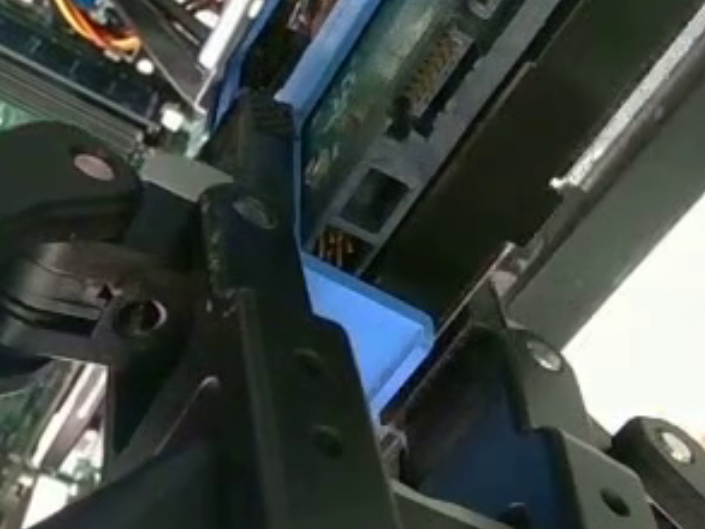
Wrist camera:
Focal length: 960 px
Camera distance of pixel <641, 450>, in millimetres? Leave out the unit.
120
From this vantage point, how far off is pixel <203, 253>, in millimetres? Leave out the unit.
108
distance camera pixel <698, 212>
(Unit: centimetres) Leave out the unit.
41.2
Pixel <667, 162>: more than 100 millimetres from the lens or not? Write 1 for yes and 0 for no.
1
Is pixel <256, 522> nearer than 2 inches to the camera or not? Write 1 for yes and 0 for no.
0
